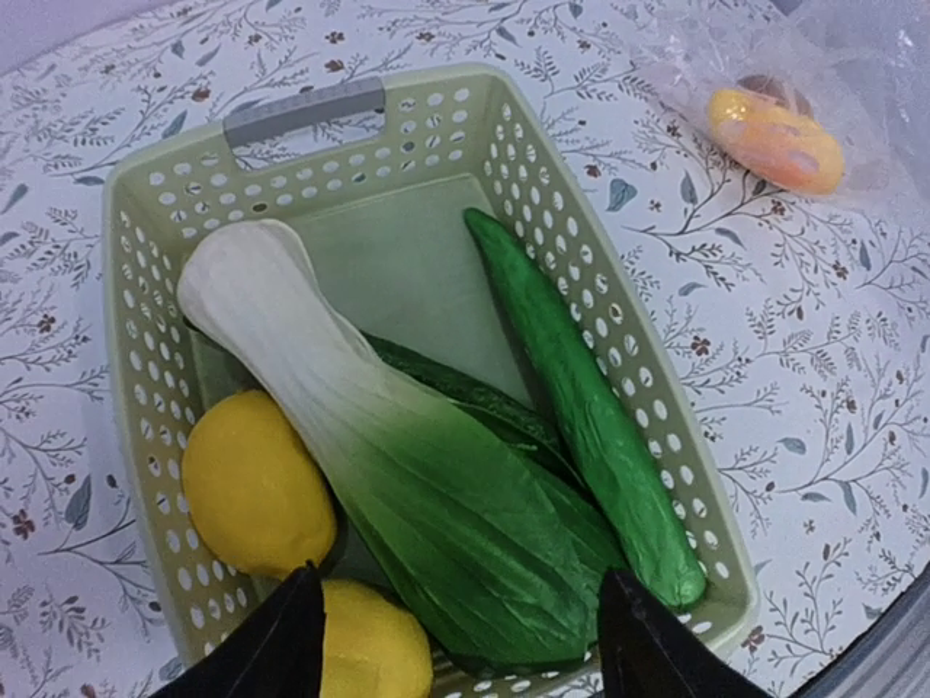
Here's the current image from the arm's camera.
Input: As the camera sees it, on which side, right or left, is the long dark green toy cucumber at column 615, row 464 free to be touched without a sideways swipe also catching the yellow lemon-shaped toy fruit at column 256, row 493?
A. right
B. left
Output: A
Input: Suppose the yellow lemon-shaped toy fruit at column 256, row 493 stays put and the long dark green toy cucumber is blown toward it. Would the long dark green toy cucumber drift to the right in the photo?
A. no
B. yes
Output: A
